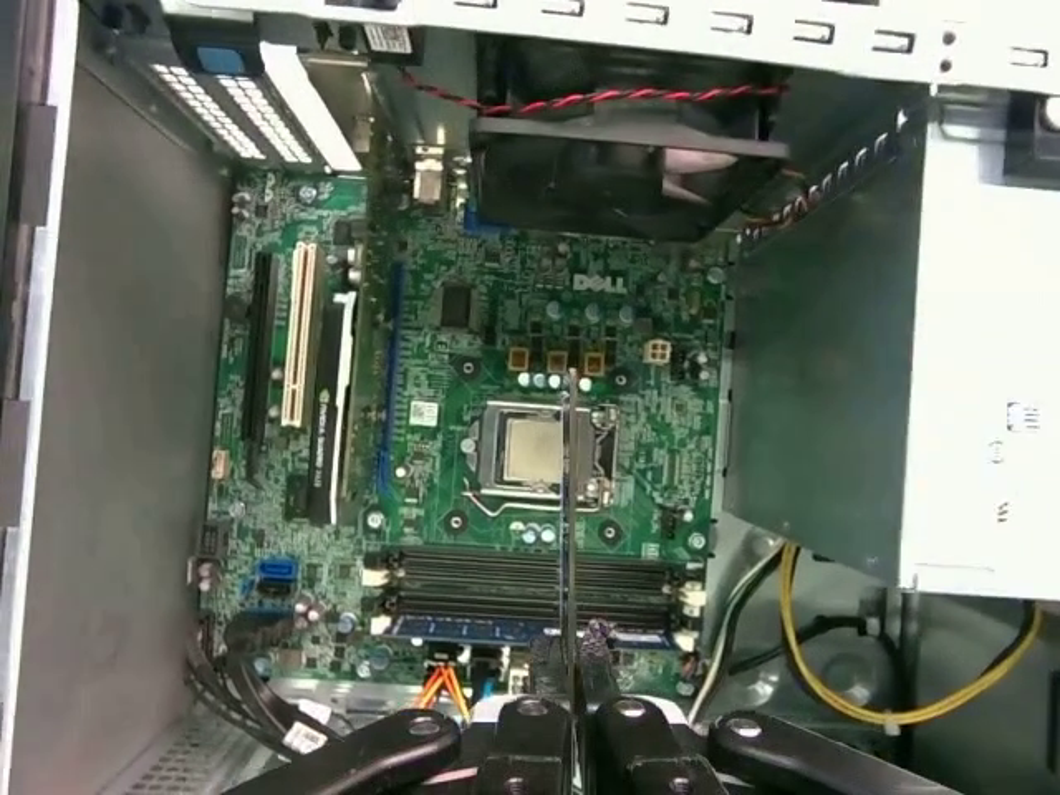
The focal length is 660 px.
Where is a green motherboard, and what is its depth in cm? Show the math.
Location: (403, 340)
Edges: (218, 404), (714, 451)
Apparent size = sqrt((714 - 218)^2 + (451 - 404)^2) = 498 px
True size ≈ 24.3 cm
Distance from the camera = focal length * true size / apparent size = 660 * 24.3 / 498 = 32.2 cm
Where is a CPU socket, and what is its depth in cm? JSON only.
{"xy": [517, 464], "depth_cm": 31.7}
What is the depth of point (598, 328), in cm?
32.4
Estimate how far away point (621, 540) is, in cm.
32.4
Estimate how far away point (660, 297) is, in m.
0.327
